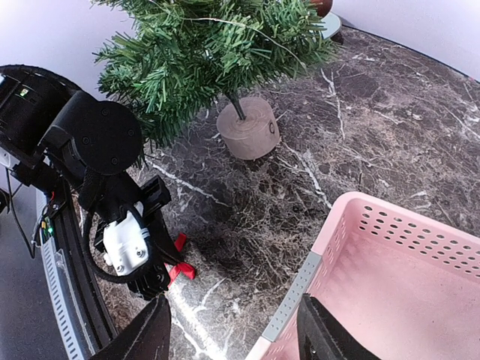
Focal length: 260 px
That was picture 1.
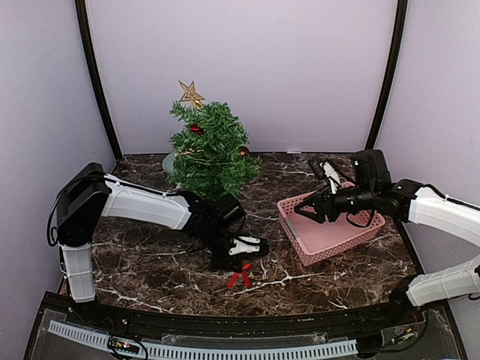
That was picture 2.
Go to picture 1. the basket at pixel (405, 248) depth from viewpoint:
221 millimetres
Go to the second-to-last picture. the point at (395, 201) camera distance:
266 millimetres
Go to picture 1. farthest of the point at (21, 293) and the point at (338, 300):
The point at (21, 293)
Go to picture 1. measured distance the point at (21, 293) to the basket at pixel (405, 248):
702 millimetres
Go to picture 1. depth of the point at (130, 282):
195 millimetres
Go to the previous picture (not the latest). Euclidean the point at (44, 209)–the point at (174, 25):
548 millimetres
